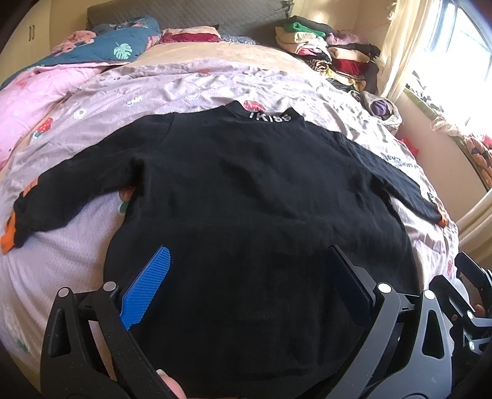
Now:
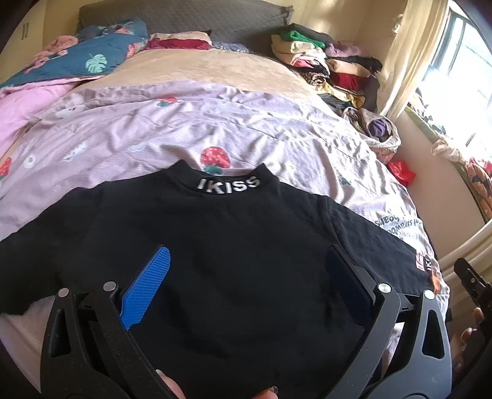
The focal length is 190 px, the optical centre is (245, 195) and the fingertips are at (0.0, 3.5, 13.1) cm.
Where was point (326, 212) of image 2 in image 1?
[341, 140]
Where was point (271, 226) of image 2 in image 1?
[304, 141]
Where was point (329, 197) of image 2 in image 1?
[342, 133]
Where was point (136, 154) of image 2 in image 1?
[192, 101]
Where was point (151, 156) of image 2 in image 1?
[204, 103]
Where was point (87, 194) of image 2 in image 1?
[159, 118]
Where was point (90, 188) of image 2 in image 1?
[161, 115]
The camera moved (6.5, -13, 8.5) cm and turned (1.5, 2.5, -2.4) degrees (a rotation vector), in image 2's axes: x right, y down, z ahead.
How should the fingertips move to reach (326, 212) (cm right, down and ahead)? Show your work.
Same point in image 1: (341, 140)
Lens distortion: too large to triangulate
Depth by eye ≈ 28.8 cm
Right of the camera ≈ 13.2 cm
Down from the camera ≈ 2.8 cm
Offset = (right, down, depth) - fingertips = (13.2, 2.8, 28.8) - (0.0, 3.5, 13.1) = (13.2, -0.7, 15.7) cm
Between the fingers? no
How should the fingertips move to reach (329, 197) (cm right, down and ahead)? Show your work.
Same point in image 1: (342, 133)
Lens distortion: too large to triangulate
Depth by eye ≈ 31.6 cm
Right of the camera ≈ 15.0 cm
Down from the camera ≈ 0.3 cm
Offset = (right, down, depth) - fingertips = (15.0, 0.3, 31.6) - (0.0, 3.5, 13.1) = (15.0, -3.2, 18.5) cm
Between the fingers? no
